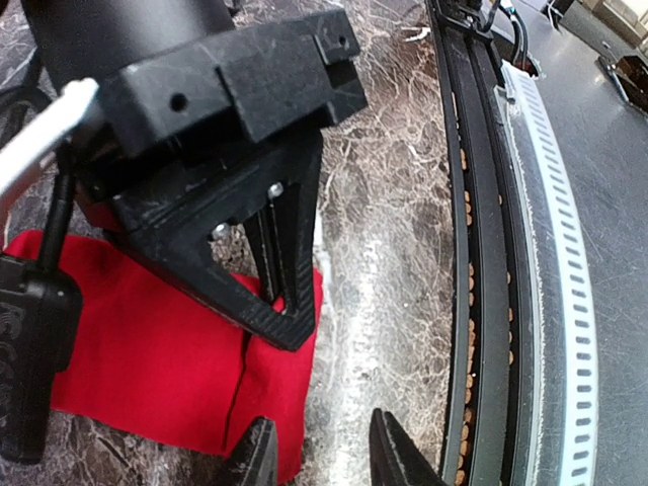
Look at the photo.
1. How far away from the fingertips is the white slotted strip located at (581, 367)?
roughly 188 millimetres
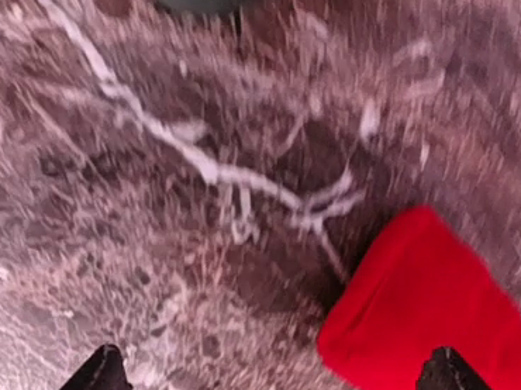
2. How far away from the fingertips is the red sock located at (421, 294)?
roughly 133 millimetres
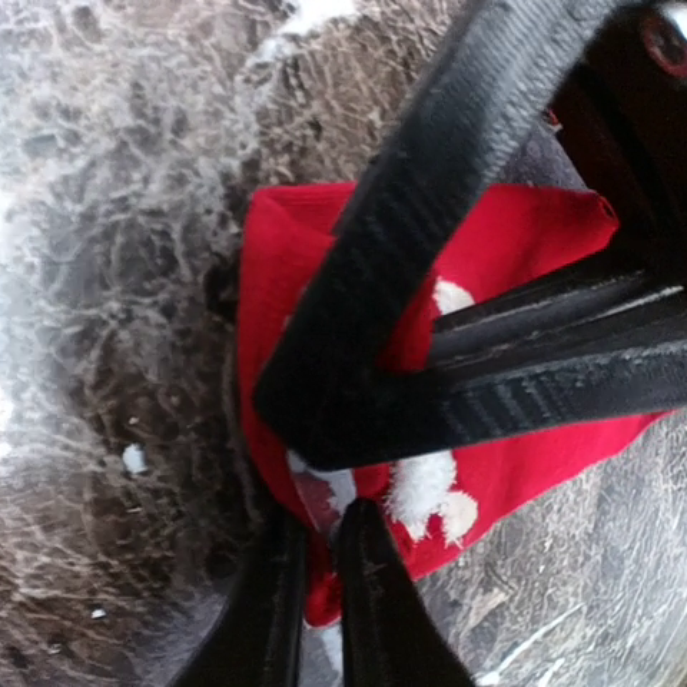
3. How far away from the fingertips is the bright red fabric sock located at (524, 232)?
roughly 72 millimetres
